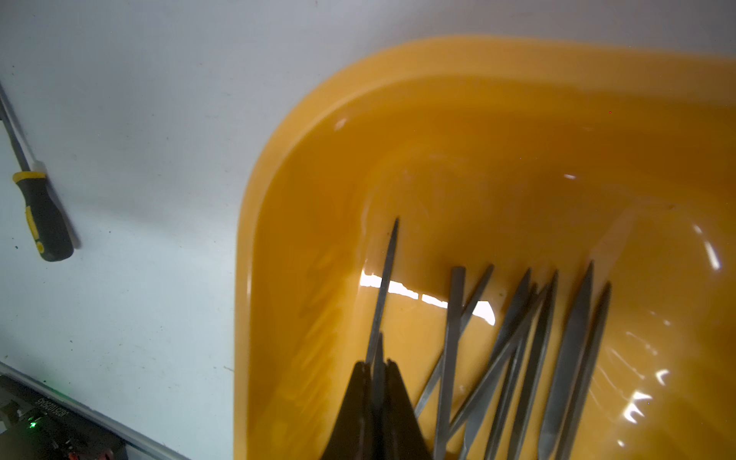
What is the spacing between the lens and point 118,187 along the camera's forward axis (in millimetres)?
166

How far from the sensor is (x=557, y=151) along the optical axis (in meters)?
0.095

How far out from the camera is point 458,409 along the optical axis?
134 millimetres

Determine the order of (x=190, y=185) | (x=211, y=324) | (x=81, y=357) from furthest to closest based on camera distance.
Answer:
(x=81, y=357) > (x=211, y=324) > (x=190, y=185)

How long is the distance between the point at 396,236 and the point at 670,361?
0.118 meters

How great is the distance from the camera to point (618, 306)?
10.3 centimetres

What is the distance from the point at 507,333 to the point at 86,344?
13.25 inches

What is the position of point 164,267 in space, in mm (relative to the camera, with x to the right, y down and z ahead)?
(-138, 25, 174)

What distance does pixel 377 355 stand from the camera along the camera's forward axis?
0.453 ft

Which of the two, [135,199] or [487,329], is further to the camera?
[135,199]

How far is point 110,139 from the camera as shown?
15.7cm

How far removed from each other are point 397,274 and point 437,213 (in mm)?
34

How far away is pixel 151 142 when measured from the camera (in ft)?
0.491

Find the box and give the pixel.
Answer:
[279,199]

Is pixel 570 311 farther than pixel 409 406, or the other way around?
pixel 570 311

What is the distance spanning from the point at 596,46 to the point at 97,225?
0.950ft

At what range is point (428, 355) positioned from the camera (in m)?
0.131

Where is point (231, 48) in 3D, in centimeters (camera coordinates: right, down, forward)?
(-6.5, -8.0, 12.2)
